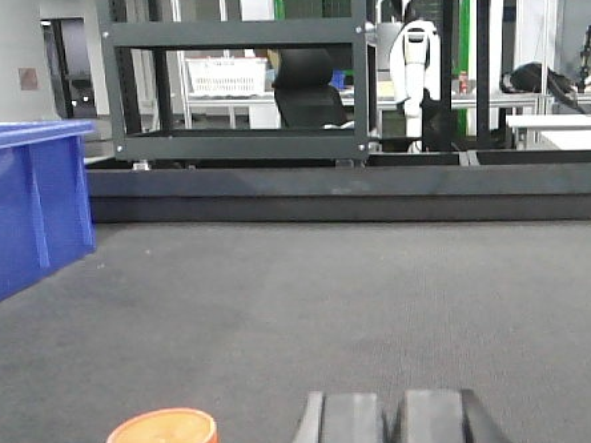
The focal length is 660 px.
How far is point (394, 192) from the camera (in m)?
1.00
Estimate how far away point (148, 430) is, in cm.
30.2
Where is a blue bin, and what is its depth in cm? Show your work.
Pixel: (24, 209)
Edge pixels: (26, 124), (26, 285)
Span in pixels = 285 - 124 = 161 px
True span ≈ 18.2 cm
Distance from the camera = focal length · true span / span in pixels = 660 · 18.2 / 161 = 74.6 cm
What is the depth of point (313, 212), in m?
1.03
